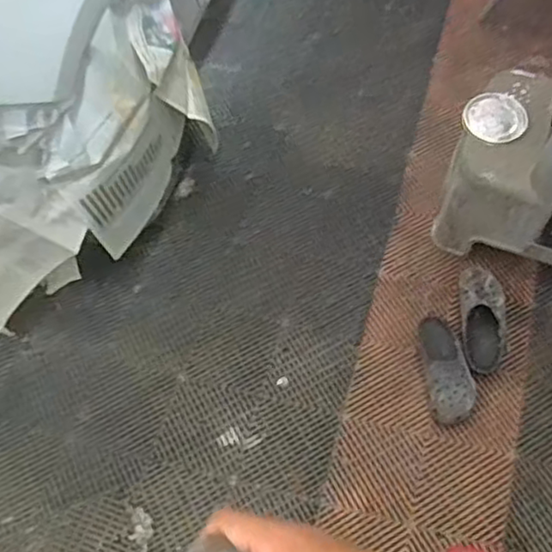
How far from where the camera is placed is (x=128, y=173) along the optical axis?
1571 millimetres

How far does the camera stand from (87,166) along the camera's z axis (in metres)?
1.457

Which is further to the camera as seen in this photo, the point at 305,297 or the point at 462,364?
the point at 305,297

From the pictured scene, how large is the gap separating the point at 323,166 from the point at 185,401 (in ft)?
2.448

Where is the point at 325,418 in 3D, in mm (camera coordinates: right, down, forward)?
(120, 338, 1582)

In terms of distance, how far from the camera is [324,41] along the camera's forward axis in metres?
2.071

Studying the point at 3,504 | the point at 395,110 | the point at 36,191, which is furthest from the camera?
the point at 395,110

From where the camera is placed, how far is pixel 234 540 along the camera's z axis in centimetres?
41.3

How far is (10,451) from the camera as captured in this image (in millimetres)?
1611

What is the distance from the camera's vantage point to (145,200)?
1.684m

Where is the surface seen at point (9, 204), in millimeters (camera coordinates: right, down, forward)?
(-515, -140, 1375)

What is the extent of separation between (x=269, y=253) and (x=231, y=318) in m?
0.205

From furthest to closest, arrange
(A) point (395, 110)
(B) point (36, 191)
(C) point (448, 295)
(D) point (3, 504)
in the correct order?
1. (A) point (395, 110)
2. (C) point (448, 295)
3. (D) point (3, 504)
4. (B) point (36, 191)

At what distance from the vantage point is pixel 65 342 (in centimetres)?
174.4

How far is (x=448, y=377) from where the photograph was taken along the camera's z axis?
1.531 metres

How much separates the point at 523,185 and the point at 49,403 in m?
1.234

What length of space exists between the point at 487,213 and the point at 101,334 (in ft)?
3.289

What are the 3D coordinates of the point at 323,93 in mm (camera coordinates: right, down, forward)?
(145, -552, 2011)

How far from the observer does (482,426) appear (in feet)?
4.955

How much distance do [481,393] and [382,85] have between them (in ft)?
3.221

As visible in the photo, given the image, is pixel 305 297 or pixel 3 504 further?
pixel 305 297

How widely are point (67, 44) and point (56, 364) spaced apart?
78.2 cm

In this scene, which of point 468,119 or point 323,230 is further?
point 323,230
